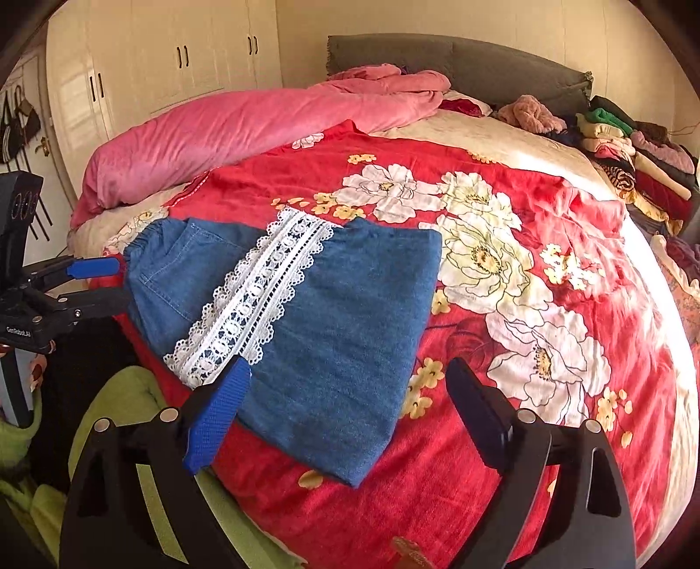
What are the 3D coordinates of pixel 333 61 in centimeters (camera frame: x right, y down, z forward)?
(-12.1, -197.7, 172.0)

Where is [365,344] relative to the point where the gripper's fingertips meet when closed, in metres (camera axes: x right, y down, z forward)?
(0.012, 0.004, 0.063)

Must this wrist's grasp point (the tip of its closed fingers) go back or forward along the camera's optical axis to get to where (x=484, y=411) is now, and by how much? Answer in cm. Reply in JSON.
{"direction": "back", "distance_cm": 5.6}

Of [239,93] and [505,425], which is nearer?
[505,425]

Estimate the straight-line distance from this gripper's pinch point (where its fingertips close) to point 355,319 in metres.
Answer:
0.077

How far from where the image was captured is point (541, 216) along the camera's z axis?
1.161ft

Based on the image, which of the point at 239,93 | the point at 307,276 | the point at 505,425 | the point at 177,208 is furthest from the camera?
the point at 239,93

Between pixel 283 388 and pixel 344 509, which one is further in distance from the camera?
pixel 283 388

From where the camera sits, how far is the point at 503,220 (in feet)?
1.124

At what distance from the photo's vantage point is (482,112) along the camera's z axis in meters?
1.284

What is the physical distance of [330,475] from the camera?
5.39 inches

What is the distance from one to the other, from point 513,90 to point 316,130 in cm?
167.0

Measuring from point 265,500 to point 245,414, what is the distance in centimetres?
6.9

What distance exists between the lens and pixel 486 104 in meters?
1.336

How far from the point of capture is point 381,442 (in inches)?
6.02

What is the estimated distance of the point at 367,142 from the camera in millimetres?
599

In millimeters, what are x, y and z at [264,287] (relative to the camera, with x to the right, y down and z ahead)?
(-74, 0, 230)

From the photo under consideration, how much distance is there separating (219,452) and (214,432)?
5.44 inches

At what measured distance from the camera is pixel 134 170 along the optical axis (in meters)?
0.424

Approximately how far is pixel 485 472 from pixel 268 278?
235 mm

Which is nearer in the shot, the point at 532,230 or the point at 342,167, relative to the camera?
the point at 532,230

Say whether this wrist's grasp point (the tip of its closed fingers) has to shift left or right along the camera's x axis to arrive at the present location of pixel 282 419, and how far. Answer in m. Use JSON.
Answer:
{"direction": "left", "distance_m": 0.046}

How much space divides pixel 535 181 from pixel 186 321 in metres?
0.584

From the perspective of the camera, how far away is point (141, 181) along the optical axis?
452 millimetres

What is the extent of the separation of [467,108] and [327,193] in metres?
1.521

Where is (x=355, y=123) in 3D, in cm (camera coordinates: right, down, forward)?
(2.3, -48.1, 68.1)

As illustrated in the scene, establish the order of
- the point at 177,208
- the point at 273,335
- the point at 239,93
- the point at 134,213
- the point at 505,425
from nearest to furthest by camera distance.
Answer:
the point at 505,425 → the point at 273,335 → the point at 177,208 → the point at 134,213 → the point at 239,93
